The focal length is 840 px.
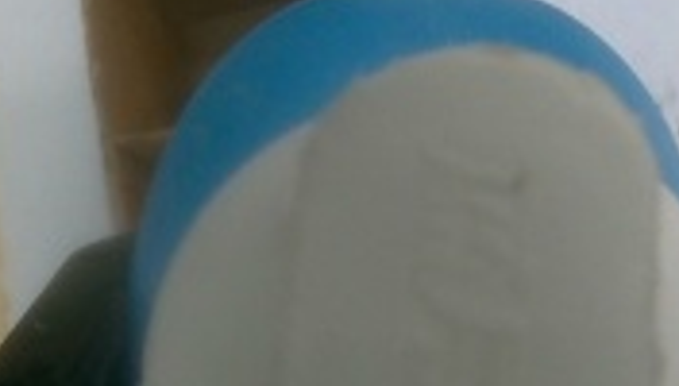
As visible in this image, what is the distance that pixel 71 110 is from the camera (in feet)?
1.601

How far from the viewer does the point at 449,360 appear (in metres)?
0.064

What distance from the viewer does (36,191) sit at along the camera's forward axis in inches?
19.14

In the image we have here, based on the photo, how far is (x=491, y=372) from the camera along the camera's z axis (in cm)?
6.4

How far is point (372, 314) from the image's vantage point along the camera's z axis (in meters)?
0.065

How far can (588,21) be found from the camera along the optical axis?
456 millimetres

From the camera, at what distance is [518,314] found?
6.5 centimetres

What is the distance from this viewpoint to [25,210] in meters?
0.486

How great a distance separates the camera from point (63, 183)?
1.589 feet
